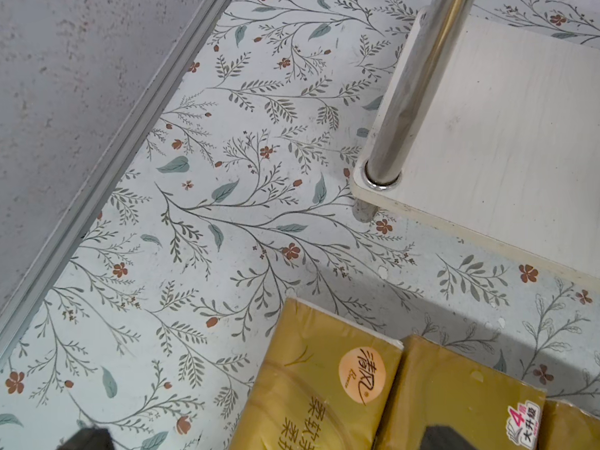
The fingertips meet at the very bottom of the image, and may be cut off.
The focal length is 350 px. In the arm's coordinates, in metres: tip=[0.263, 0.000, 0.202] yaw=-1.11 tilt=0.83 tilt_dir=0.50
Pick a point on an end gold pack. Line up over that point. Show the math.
End gold pack: pixel (313, 372)
Where the gripper would land: (284, 415)
Offset right in the image ≈ 0.018 m
Offset up in the image ≈ 0.022 m
Image right, in the arm's axes = (cos(yaw), sin(yaw)) = (cos(-1.11), sin(-1.11)) = (0.445, -0.896)
Image up, in the arm's axes = (-sin(yaw), cos(yaw)) = (0.896, 0.445)
Move = offset right · image right + offset up · image up = 0.018 · (0.445, -0.896) + 0.022 · (0.896, 0.445) = (0.028, -0.006) m
New position = tip + move = (0.263, 0.000) + (0.028, -0.006) = (0.291, -0.006) m
Length of the move = √(0.028² + (-0.006)²) = 0.029 m
Lined up to begin with (within 0.02 m)? 0.029 ≥ 0.02, so no
